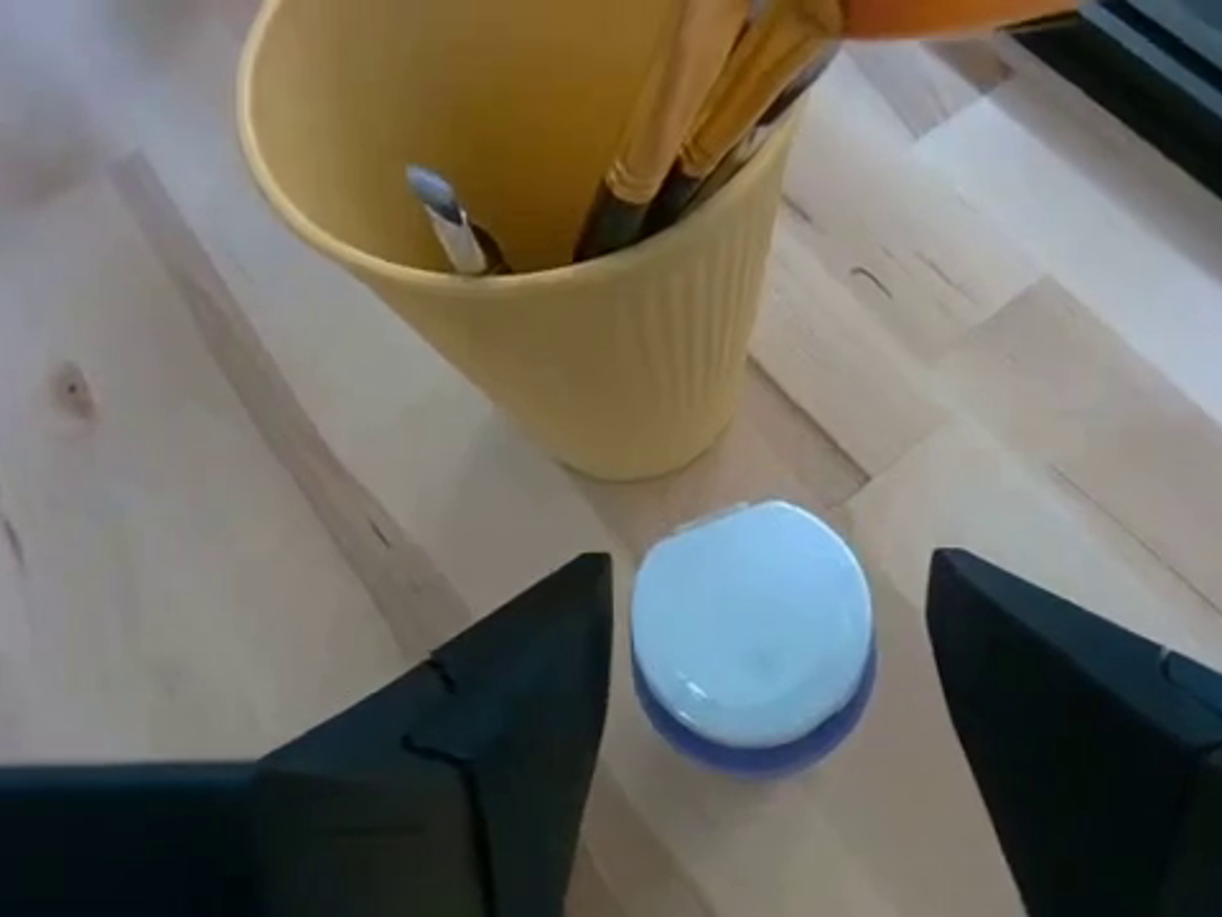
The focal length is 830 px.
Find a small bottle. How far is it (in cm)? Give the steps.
Location: (749, 668)
Edges: (631, 648), (874, 628)
Size in pixels = sqrt((874 - 631)^2 + (648 - 628)^2) = 244 px
True size ≈ 2.6 cm
Depth = focal length * true size / size in pixels = 830 * 2.6 / 244 = 8.8 cm
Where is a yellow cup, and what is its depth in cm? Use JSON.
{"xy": [568, 304], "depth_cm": 10.6}
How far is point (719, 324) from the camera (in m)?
0.141
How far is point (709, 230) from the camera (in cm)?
10.5
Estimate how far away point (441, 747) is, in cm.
5.9
